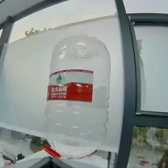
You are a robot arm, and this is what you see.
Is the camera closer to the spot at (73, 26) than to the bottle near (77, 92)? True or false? false
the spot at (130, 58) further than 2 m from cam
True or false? false
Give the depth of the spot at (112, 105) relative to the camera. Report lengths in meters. 0.844 m
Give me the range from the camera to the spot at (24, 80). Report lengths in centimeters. 115.0 cm
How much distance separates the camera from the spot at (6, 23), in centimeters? 149.6 cm
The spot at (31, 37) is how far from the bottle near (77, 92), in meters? 1.341 m
